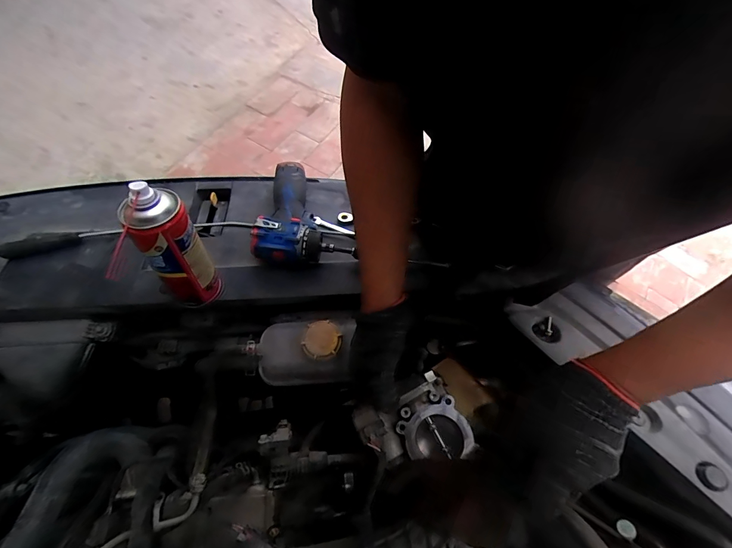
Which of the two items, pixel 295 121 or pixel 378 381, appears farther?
pixel 295 121

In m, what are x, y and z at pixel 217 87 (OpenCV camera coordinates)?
(-0.635, -0.799, 1.579)

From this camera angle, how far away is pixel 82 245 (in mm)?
578

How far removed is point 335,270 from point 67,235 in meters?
0.432

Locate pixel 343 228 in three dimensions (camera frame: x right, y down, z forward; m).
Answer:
(-0.039, -0.078, 0.630)

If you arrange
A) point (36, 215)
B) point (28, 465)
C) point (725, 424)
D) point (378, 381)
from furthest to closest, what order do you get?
1. point (36, 215)
2. point (28, 465)
3. point (725, 424)
4. point (378, 381)

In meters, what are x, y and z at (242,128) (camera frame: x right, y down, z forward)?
(-0.514, -0.605, 1.529)

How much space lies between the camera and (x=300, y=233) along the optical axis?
524 millimetres

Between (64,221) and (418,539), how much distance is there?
69.4 cm

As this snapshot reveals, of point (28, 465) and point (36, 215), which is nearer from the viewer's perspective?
point (28, 465)

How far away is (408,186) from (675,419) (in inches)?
16.92

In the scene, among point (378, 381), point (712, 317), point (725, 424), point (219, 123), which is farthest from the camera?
point (219, 123)

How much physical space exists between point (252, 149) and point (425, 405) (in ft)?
4.485

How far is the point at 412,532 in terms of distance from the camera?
387mm

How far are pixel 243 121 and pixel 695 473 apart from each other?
5.512 ft

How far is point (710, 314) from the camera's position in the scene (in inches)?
11.67

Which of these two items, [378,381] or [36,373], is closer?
[378,381]

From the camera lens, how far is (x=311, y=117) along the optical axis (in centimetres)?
166.4

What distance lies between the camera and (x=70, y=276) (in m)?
0.558

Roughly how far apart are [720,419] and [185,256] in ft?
2.209

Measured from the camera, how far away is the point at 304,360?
0.491 metres

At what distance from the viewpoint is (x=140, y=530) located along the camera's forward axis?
14.89 inches

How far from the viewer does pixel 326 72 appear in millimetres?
1763
